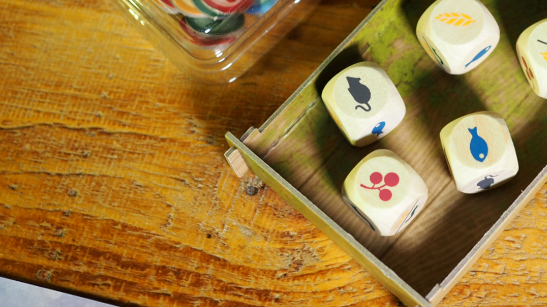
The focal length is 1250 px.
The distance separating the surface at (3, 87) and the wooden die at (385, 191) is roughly 10.6 centimeters.
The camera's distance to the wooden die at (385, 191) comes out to 27.8 centimeters.
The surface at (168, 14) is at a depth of 30.9 centimeters.
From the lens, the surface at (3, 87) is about 31.4 centimeters away.
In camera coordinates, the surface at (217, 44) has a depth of 30.8 centimeters.
